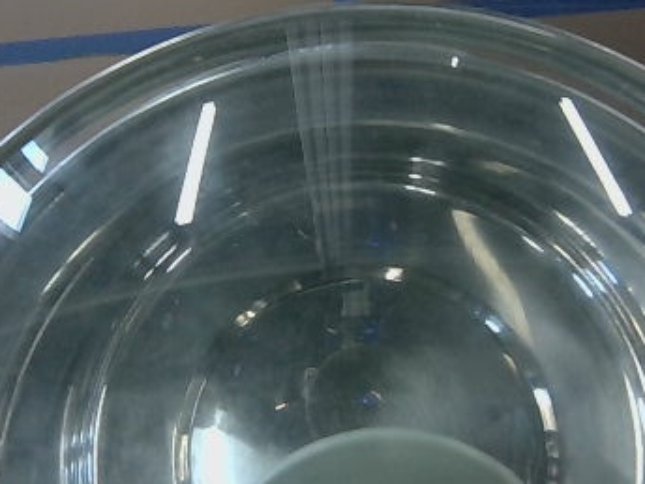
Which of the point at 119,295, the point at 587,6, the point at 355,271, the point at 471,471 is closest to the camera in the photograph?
the point at 471,471

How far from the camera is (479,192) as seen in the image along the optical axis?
257 millimetres

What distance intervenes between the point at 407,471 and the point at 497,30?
10.8 cm

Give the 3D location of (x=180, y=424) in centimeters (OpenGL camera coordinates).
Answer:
(-4.7, -6.1, -29.3)

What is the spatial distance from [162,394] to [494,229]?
0.121 metres

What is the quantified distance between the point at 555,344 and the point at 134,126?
0.496 feet

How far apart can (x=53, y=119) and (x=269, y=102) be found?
56 millimetres

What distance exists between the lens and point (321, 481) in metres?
0.166

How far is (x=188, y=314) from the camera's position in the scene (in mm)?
285

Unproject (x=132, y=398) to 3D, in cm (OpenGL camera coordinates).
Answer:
(-6.1, -5.0, -28.0)

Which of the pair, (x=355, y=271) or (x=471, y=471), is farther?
(x=355, y=271)

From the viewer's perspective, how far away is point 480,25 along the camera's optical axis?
21.0 centimetres

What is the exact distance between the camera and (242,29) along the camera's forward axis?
21.0 centimetres

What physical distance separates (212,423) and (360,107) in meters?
0.126

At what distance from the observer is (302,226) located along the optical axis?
27.7 centimetres

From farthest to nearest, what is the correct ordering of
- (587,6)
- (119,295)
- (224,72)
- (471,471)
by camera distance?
(587,6) → (119,295) → (224,72) → (471,471)

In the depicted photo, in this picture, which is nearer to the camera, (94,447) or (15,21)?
(94,447)

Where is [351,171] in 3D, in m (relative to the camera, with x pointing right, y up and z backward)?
(0.009, 0.021, -0.257)

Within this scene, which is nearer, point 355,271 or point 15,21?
point 355,271

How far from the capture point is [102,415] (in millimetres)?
273

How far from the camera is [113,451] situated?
278mm

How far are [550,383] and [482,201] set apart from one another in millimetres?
70

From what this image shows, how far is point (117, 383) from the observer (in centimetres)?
27.4
